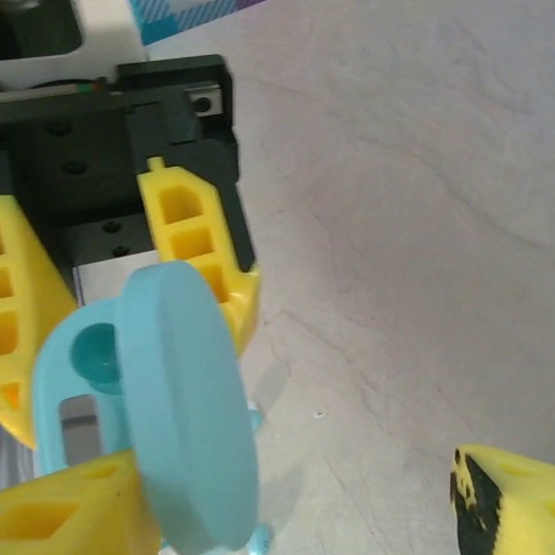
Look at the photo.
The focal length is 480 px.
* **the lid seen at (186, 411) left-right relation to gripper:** left
